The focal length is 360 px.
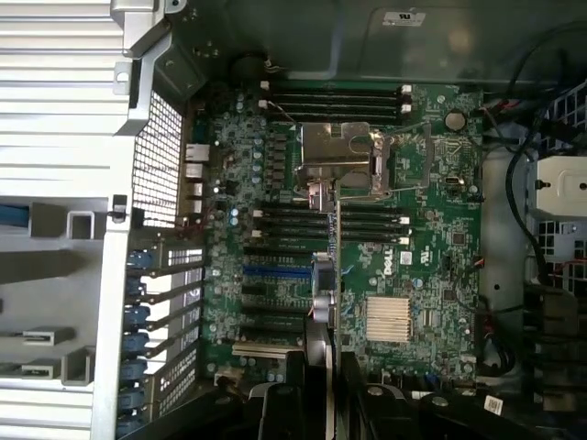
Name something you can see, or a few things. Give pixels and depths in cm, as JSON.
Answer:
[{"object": "motherboard", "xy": [422, 229], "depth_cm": 37.2}]

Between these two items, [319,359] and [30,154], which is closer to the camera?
[319,359]

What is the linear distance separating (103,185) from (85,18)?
206 mm

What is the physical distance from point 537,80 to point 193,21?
0.33 metres

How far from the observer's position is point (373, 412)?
0.296 feet

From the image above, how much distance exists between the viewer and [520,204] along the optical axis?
35.9cm

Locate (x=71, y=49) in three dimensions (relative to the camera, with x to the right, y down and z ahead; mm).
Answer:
(-269, -212, 433)

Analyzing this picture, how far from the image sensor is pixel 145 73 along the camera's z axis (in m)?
0.26

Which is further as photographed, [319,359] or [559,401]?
[559,401]

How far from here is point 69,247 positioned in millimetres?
414

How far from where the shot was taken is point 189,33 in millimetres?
283

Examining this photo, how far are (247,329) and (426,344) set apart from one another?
0.607 ft

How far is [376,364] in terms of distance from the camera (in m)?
0.37

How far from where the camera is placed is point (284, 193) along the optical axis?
0.38 meters

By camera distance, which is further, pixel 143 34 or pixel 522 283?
pixel 522 283

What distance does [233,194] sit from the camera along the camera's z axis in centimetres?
38.6

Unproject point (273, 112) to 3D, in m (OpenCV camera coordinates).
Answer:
(-0.020, -0.120, 0.385)

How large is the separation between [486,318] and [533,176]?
0.15m
